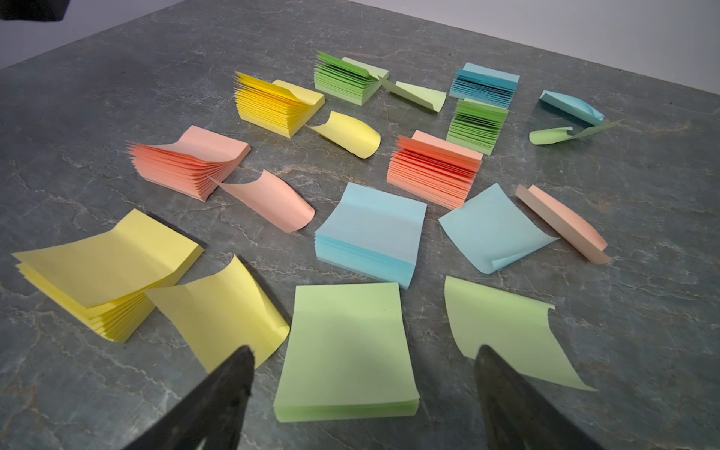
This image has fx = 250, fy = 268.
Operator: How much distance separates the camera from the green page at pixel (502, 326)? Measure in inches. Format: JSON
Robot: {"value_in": 7.0}
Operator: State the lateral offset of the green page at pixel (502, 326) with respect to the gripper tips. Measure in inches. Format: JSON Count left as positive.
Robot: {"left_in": -3.8}
